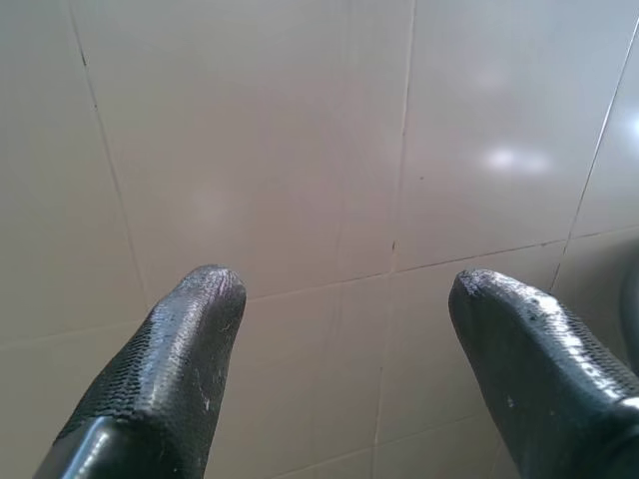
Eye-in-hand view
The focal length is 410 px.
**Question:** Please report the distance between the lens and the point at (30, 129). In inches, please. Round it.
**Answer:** 9 inches.

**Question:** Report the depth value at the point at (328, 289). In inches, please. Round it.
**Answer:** 13 inches.

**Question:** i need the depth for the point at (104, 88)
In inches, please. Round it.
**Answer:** 9 inches.

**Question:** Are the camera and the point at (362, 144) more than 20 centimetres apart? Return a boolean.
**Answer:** True

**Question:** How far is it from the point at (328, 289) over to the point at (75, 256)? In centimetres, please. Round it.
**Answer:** 19 centimetres.

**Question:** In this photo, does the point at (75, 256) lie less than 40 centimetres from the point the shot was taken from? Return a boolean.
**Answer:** True

